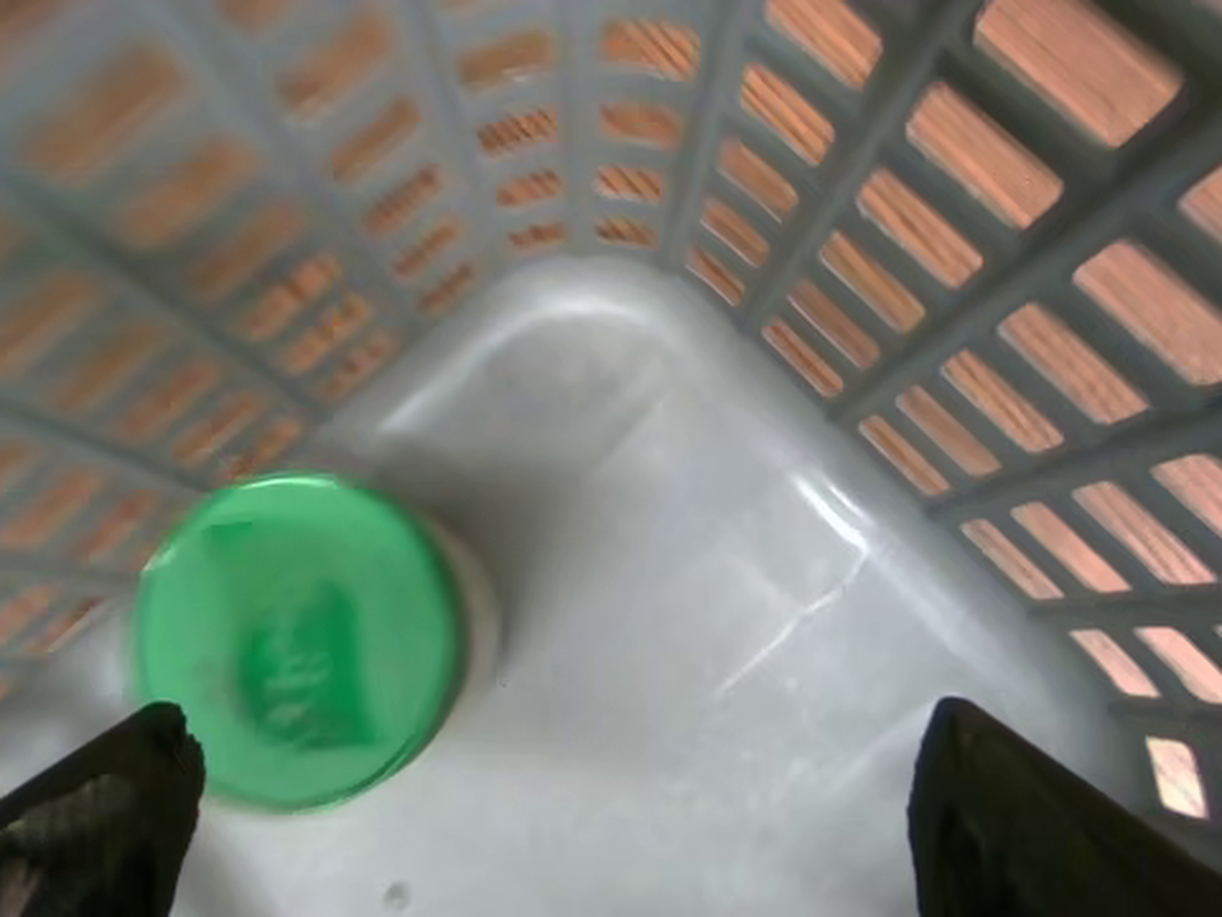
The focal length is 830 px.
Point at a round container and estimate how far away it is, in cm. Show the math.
Position in the image: (311, 610)
Opposite edges: (172, 537), (426, 740)
Apparent size = sqrt((426 - 172)^2 + (740 - 537)^2) = 325 px
True size: about 6.3 cm
Depth = focal length * true size / apparent size = 830 * 6.3 / 325 = 16.1 cm
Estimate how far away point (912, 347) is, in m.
0.174
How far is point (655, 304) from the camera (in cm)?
24.1
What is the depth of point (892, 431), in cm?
20.1
